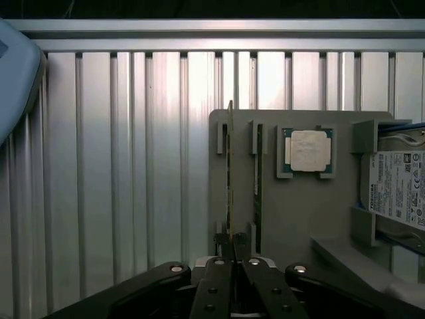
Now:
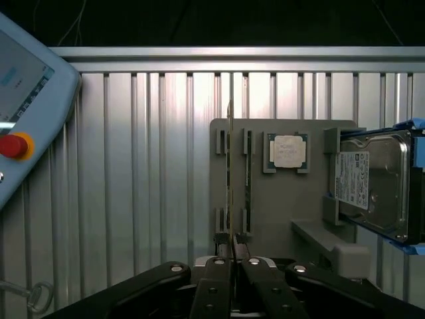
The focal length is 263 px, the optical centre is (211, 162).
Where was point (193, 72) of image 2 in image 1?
[188, 52]
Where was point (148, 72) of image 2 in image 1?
[131, 52]
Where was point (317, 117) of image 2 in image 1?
[343, 108]
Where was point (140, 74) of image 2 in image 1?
[121, 53]
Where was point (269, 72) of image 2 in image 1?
[283, 52]
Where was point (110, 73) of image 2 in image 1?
[84, 52]
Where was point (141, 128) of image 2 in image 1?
[122, 121]
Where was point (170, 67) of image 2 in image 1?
[159, 45]
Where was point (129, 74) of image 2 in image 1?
[107, 53]
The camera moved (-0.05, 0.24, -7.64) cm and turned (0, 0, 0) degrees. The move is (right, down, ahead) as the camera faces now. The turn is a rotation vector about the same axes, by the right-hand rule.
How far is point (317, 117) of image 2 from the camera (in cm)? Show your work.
In image 1: (343, 108)
Lens distortion: small
Without the rotation = (343, 108) rotated by (0, 0, 0) degrees = (343, 108)
Shift in x = 343 − 317 = 26 px
Pixels from centre = 343 − 211 = 132 px
Depth = (focal length × move right − pixels from centre × move ahead) / shift = (263 × (-0.05) − 132 × (-7.64)) / 26 = (-13.15 − (-1008.48)) / 26 = 995.33 / 26 = 38.3 cm
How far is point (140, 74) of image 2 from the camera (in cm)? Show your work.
In image 1: (121, 53)
Lens distortion: small
Without the rotation = (121, 53) rotated by (0, 0, 0) degrees = (121, 53)
Shift in y = 53 − 74 = -21 px
Pixels from centre = 53 − 162 = -109 px
Depth = (focal length × move down − pixels from centre × move ahead) / shift = (263 × 0.24 − (-109) × (-7.64)) / (-21) = (63.12 − 832.76) / (-21) = -769.64 / (-21) = 36.6 cm
